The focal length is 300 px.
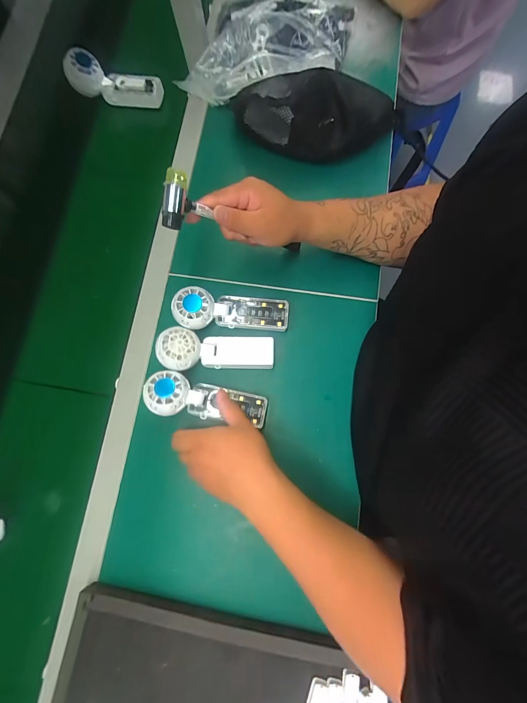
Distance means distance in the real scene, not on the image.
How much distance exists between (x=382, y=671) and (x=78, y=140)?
4.849 feet

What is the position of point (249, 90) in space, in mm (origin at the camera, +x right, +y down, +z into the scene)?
(-22, -413, 468)

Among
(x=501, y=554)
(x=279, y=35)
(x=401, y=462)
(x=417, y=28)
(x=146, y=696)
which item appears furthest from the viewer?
(x=417, y=28)

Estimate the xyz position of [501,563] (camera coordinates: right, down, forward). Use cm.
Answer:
(14.6, 13.0, 18.2)

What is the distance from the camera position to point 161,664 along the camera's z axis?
0.38m

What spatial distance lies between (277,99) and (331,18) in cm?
26.0

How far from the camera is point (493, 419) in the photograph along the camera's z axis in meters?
0.20

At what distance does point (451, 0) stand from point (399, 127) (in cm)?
35.0

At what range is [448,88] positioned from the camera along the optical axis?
2.563 feet

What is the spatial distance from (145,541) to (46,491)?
0.19 m

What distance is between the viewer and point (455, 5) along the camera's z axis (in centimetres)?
61.8

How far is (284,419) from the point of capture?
0.45 m

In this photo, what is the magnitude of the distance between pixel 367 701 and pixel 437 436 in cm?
39.0

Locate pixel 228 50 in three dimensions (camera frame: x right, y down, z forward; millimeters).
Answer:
(-61, -515, 507)

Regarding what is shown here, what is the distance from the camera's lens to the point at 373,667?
282mm

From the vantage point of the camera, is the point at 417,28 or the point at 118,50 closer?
the point at 417,28

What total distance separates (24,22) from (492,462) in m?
1.57

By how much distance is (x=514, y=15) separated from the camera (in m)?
0.67

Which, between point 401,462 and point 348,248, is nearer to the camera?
point 401,462

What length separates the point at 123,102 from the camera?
56.3cm

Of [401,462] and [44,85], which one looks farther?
[44,85]

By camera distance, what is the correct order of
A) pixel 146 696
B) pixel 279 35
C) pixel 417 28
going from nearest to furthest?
pixel 146 696, pixel 279 35, pixel 417 28

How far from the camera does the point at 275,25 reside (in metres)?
0.52
